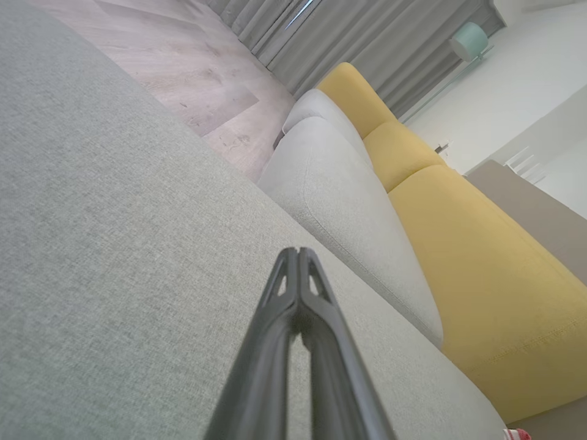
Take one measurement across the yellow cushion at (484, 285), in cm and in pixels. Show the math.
True span ≈ 110.6 cm
Edges: (396, 187), (583, 395)
Span in the image = √((583 − 396)² + (395 − 187)²) = 280 px
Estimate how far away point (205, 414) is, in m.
0.150
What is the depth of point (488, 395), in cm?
73.8
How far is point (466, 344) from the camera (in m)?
0.759
